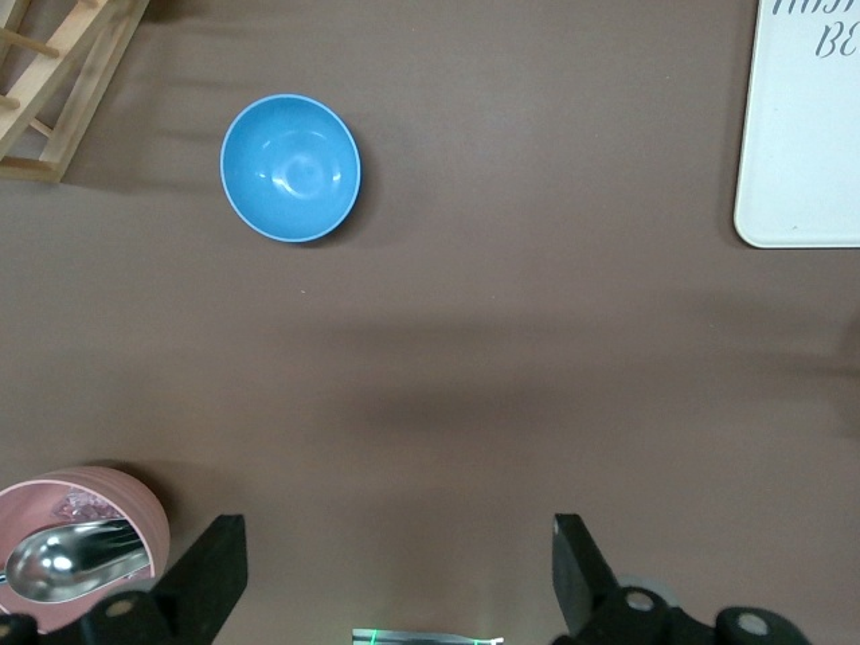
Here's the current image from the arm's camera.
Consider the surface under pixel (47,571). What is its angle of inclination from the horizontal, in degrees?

Around 34°.

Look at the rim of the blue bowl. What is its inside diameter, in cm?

Around 12.2 centimetres.

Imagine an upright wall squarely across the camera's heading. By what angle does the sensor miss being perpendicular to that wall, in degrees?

Around 13°.

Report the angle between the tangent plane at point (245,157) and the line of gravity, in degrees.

Around 42°.

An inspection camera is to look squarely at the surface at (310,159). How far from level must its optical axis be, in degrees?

Around 83°.

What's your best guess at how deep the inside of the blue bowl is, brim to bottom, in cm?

Around 3.7 centimetres.

